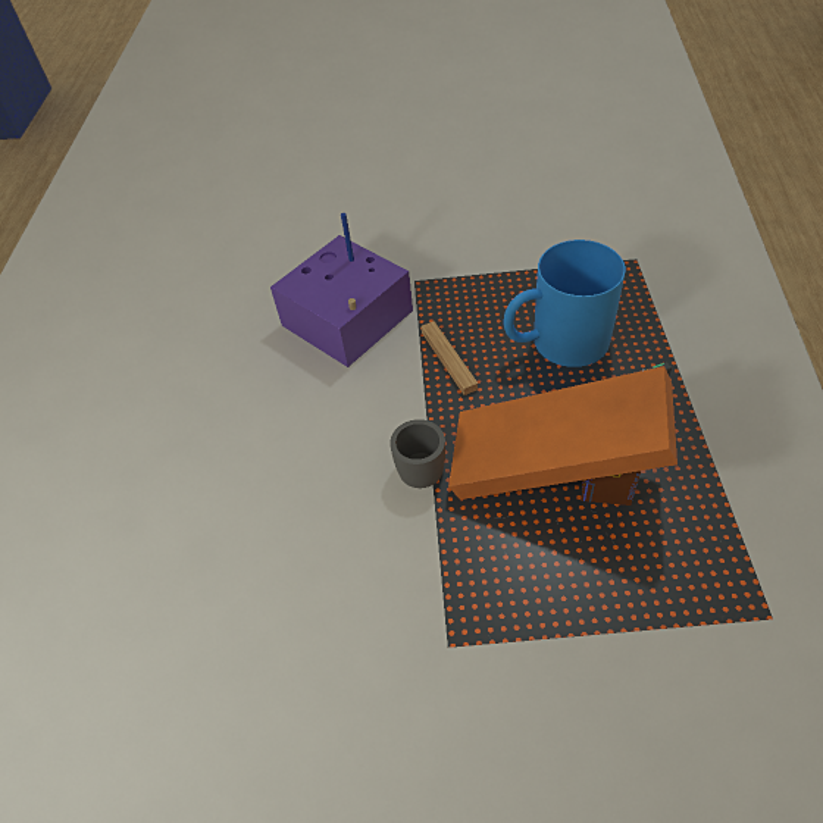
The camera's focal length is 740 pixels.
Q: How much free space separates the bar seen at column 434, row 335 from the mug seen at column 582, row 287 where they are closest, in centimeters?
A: 5
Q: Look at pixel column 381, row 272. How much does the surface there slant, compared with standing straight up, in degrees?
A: 89
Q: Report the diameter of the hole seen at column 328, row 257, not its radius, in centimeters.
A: 2
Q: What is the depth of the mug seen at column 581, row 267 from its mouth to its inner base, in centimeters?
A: 9
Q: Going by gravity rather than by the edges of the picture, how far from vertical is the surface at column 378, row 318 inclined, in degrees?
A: 0
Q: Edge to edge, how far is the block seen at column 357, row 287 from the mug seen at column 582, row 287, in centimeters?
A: 12
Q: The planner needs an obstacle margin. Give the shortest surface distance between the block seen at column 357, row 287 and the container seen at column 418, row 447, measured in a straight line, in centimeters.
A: 13
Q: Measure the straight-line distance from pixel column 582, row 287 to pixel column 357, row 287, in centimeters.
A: 23
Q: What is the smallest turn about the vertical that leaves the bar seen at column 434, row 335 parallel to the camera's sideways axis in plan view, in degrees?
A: 65
